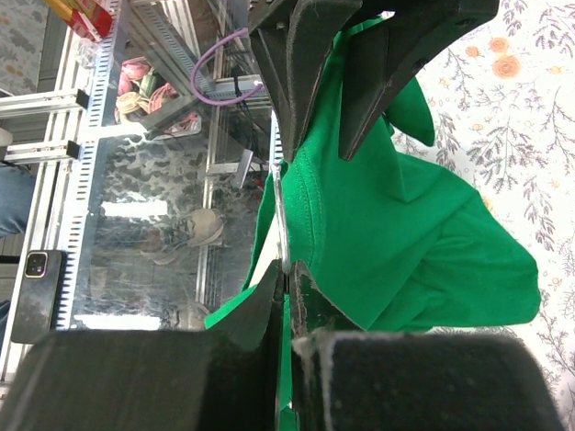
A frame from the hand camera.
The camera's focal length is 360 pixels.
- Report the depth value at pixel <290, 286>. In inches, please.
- 4.5 in
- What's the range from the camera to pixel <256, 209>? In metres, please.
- 0.574 m
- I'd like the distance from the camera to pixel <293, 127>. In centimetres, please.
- 20.5 cm
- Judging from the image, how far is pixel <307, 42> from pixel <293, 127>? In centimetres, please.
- 5.6 cm
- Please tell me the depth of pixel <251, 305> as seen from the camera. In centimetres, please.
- 9.3 cm
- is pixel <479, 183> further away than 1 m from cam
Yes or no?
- no
